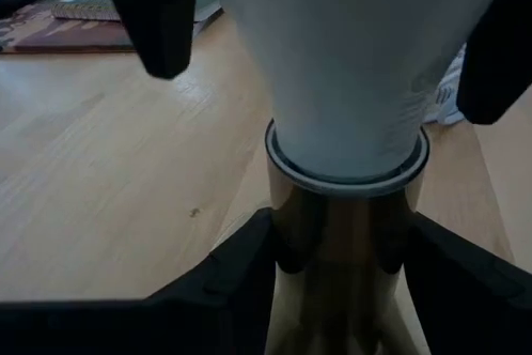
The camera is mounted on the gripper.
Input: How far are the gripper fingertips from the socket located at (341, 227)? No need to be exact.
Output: The Euclidean distance from the gripper fingertips to the socket located at (341, 227) is 3 cm.
